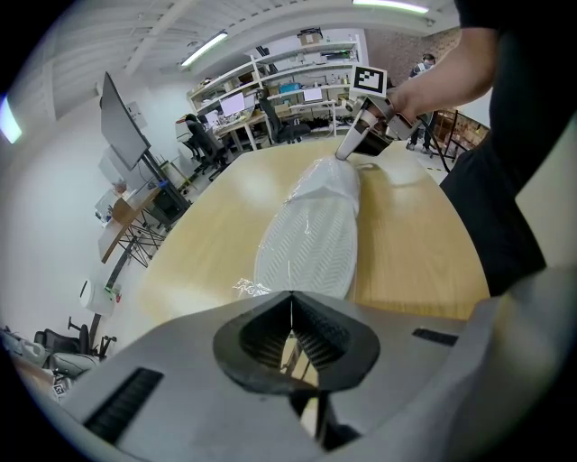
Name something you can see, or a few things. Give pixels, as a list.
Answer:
- pale grey sole [311, 243]

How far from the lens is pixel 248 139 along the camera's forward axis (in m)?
3.224

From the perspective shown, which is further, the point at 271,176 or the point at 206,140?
the point at 206,140

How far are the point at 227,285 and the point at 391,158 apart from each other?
0.442 meters

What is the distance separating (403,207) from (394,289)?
13.6cm

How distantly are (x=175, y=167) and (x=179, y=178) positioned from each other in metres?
0.456

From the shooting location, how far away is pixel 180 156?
2.383 m

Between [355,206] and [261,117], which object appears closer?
[355,206]

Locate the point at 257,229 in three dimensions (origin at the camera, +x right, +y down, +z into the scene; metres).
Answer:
(-0.056, 0.007, 0.228)

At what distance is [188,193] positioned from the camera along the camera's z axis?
2354 millimetres

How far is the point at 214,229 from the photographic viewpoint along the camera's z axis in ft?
0.836

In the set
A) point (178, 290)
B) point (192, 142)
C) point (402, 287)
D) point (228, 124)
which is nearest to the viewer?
point (402, 287)

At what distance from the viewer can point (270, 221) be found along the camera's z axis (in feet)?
0.767

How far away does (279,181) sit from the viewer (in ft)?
1.024

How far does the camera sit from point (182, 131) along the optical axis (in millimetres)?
1438

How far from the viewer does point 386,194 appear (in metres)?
0.207

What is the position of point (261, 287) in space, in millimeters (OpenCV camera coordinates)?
(-33, 72, 149)

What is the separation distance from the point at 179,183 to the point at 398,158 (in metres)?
3.521
